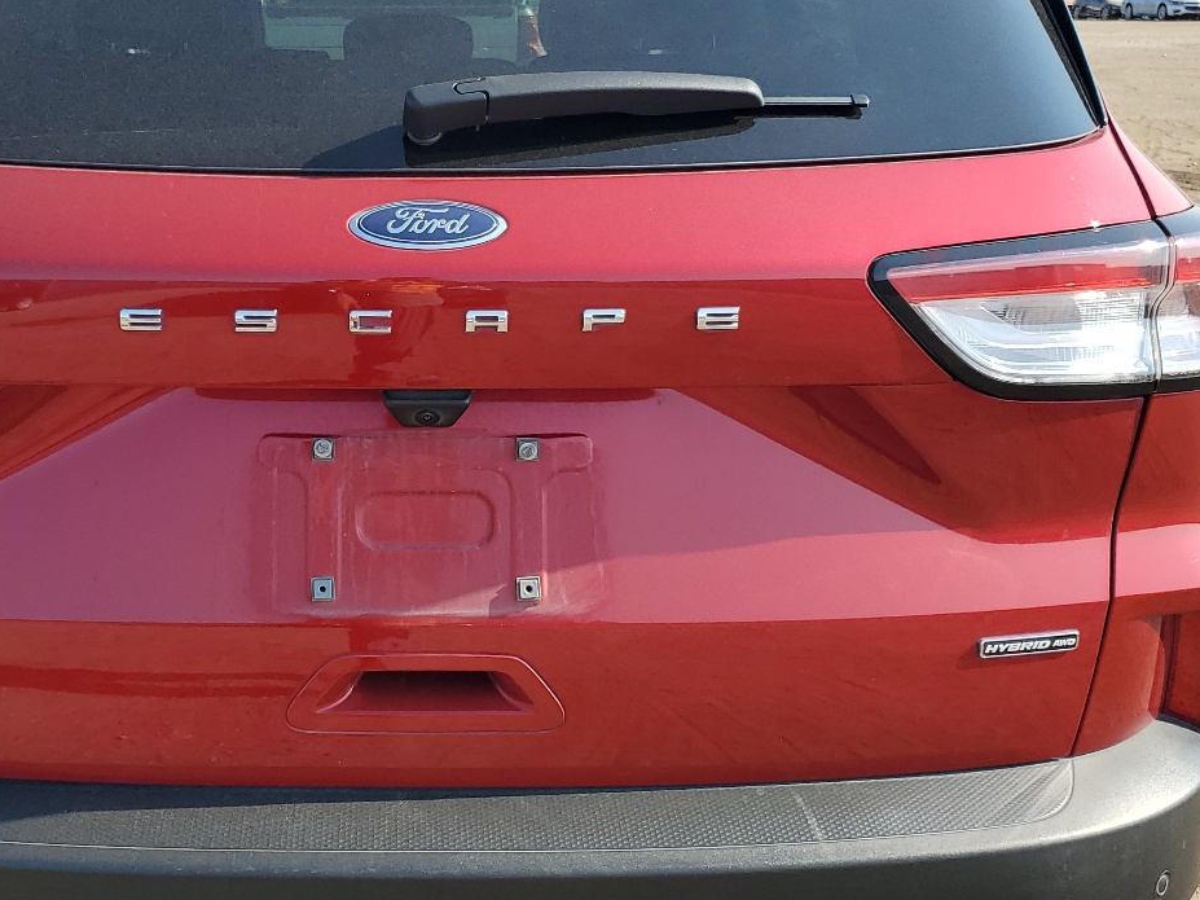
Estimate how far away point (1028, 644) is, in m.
1.402
